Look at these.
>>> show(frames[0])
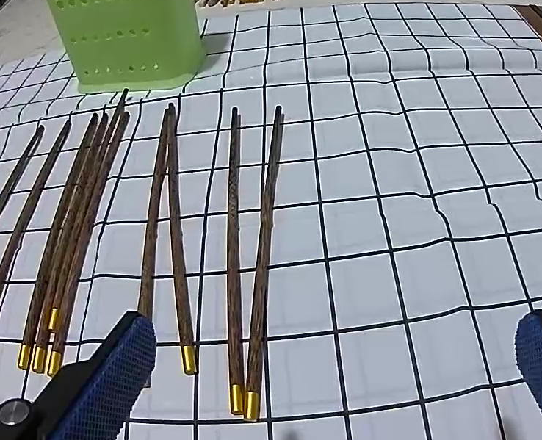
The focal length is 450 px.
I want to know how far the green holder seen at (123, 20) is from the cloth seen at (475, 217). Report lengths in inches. 13.6
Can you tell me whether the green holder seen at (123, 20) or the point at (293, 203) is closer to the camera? point at (293, 203)
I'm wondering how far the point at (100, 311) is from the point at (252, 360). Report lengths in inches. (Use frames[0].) 4.2
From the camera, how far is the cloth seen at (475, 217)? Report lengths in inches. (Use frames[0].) 10.9
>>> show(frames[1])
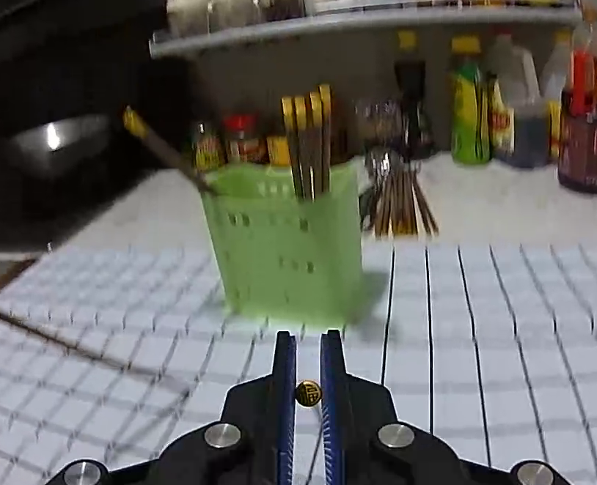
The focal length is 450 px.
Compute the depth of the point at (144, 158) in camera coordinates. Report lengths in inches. 40.6
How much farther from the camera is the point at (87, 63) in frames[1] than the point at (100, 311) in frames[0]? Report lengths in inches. 25.7
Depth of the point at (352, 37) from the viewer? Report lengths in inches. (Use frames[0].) 17.8
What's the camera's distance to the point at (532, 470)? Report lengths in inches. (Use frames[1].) 2.7
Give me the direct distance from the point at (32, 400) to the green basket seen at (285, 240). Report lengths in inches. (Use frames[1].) 11.4
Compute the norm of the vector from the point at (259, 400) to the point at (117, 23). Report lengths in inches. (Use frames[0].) 13.7
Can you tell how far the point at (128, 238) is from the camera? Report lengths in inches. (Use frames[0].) 12.2
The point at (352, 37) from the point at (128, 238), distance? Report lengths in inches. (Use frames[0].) 12.3
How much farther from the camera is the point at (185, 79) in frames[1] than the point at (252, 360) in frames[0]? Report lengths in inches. 26.7
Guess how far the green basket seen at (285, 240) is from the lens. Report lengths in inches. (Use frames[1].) 15.6
